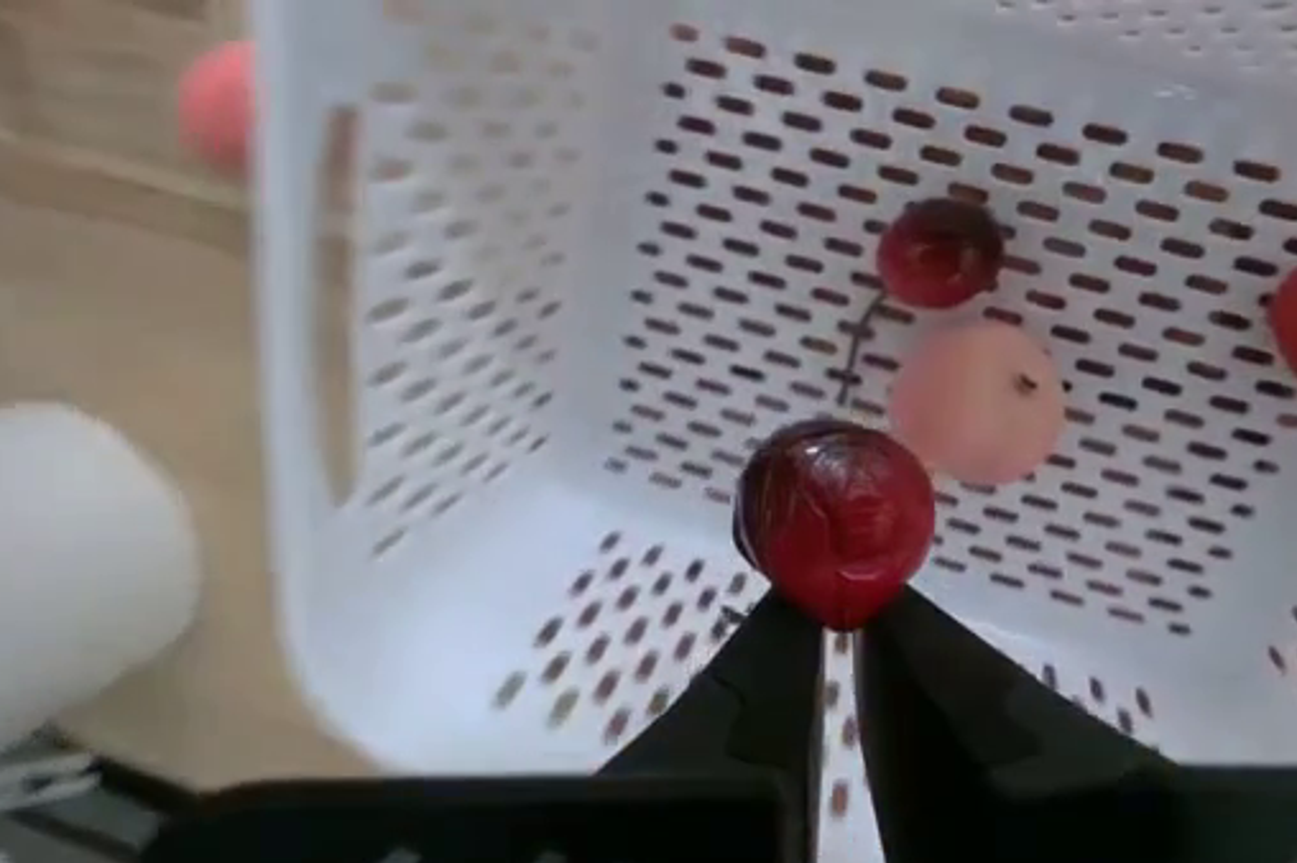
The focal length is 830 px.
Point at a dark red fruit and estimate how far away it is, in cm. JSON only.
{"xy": [833, 519], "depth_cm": 9.3}
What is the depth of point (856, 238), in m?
0.175
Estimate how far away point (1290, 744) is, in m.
0.170
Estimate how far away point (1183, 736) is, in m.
0.186
